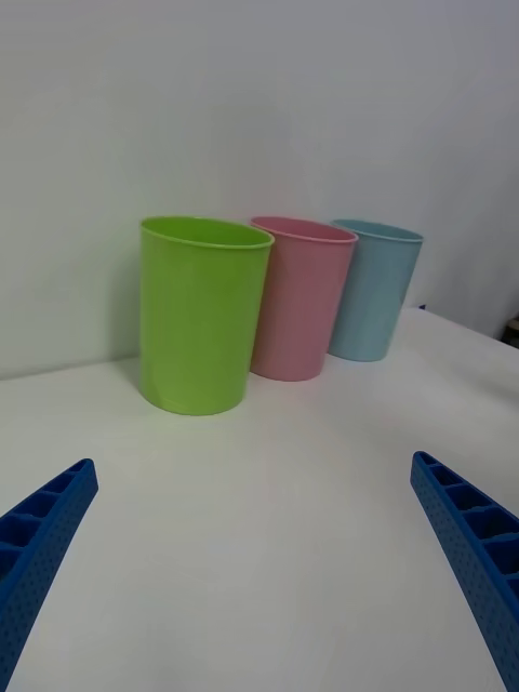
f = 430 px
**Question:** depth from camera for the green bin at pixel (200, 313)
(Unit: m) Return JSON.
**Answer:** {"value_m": 0.460}

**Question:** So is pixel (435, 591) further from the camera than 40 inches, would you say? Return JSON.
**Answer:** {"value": false}

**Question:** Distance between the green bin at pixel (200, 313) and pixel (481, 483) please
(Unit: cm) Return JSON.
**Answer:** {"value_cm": 37.4}

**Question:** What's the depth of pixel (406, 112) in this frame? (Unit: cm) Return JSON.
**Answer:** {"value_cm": 75.3}

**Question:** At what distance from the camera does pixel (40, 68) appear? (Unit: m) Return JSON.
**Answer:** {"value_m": 0.425}

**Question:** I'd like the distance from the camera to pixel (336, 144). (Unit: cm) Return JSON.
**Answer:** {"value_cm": 68.9}

